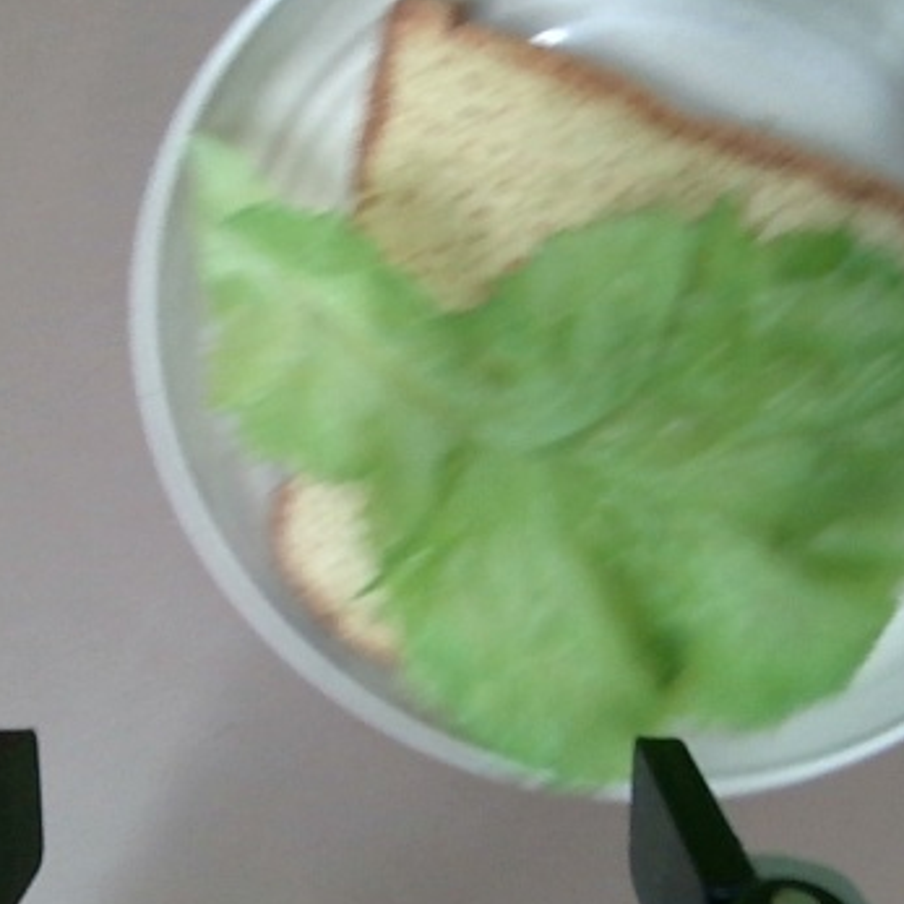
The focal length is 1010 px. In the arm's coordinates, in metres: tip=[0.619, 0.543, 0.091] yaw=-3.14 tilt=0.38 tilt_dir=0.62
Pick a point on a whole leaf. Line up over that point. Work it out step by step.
Whole leaf: at (618, 478)
Spot straight below the gripper: (439, 593)
Gap right in the image ≈ 0.034 m
Gap up in the image ≈ 0.027 m
Image right, in the arm's axes = (cos(yaw), sin(yaw)) = (cos(-3.14), sin(-3.14)) = (-1.000, -0.002)
Image up, in the arm's axes = (-sin(yaw), cos(yaw)) = (0.002, -1.000)
Move = gap right × image right + gap up × image up = 0.034 × (-1.000, -0.002) + 0.027 × (0.002, -1.000) = (-0.034, -0.027) m
Target = tip + move = (0.619, 0.543) + (-0.034, -0.027) = (0.585, 0.516) m
Distance to move = √((-0.034)² + (-0.027)²) = 0.043 m
Lined up already (within 0.02 m)? 0.043 ≥ 0.02, so no
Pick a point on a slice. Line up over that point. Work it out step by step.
Slice: at (535, 155)
Spot straight below the gripper: (439, 593)
Gap right in the image ≈ 0.013 m
Gap up in the image ≈ 0.089 m
Image right, in the arm's axes = (cos(yaw), sin(yaw)) = (cos(-3.14), sin(-3.14)) = (-1.000, -0.002)
Image up, in the arm's axes = (-sin(yaw), cos(yaw)) = (0.002, -1.000)
Move = gap right × image right + gap up × image up = 0.013 × (-1.000, -0.002) + 0.089 × (0.002, -1.000) = (-0.013, -0.089) m
Target = tip + move = (0.619, 0.543) + (-0.013, -0.089) = (0.606, 0.454) m
Distance to move = √((-0.013)² + (-0.089)²) = 0.090 m
Lined up already (within 0.02 m)? 0.090 ≥ 0.02, so no
